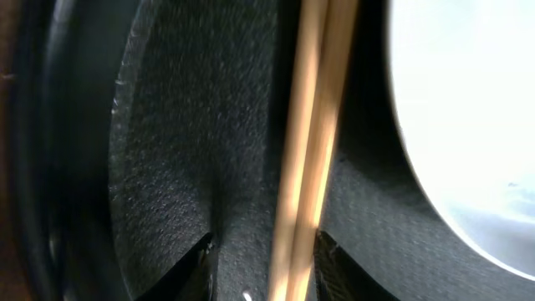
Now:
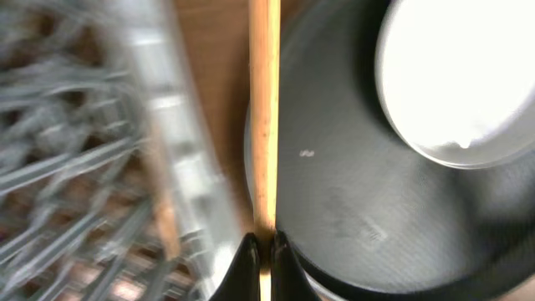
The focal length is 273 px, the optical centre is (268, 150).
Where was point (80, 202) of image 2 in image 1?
out of view
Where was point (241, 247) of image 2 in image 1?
on the gripper
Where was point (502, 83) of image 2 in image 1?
out of view
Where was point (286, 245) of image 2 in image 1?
on the gripper
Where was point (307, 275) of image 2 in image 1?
on the gripper
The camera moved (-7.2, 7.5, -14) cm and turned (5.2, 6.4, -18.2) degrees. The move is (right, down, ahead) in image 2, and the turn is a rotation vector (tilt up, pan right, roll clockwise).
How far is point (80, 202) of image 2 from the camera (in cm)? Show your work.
Match in image 1: out of view, so can't triangulate
Estimated depth ≈ 23.8 cm
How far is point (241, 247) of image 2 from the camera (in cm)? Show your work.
Match in image 1: it moves with the camera, so can't triangulate
Estimated depth ≈ 7.9 cm
